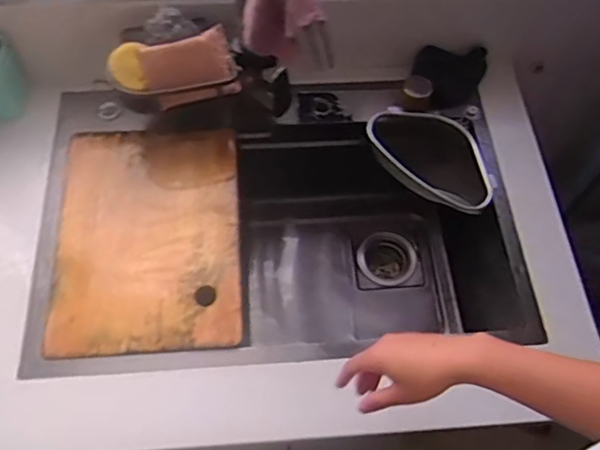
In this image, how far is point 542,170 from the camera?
0.900 m

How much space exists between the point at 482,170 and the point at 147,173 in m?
0.510

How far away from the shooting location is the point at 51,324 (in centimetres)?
73.7

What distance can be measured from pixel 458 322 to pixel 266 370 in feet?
1.369

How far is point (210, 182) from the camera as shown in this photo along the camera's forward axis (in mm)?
878

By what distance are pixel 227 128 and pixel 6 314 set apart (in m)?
0.405

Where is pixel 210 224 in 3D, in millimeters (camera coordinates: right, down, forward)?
(-125, -1, 813)

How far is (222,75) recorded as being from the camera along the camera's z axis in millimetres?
799

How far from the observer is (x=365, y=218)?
1.086m

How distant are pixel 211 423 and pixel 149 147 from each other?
42.4cm

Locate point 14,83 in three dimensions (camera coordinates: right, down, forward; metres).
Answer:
(-0.418, -0.207, 0.849)

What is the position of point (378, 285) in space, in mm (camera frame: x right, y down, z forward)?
(140, 107, 1026)

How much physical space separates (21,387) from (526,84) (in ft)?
3.136

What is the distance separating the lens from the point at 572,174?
1226 millimetres

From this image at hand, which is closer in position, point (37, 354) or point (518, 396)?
point (518, 396)

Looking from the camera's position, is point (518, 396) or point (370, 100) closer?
point (518, 396)

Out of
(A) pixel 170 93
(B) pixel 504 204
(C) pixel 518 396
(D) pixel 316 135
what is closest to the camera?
(C) pixel 518 396

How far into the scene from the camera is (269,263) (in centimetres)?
136.6

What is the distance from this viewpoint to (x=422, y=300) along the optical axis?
1014mm

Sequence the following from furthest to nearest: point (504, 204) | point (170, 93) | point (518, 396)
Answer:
point (504, 204)
point (170, 93)
point (518, 396)

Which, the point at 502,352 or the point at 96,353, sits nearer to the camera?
the point at 502,352

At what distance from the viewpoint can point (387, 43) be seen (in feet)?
2.985

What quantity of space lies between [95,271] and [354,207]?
49.4 cm
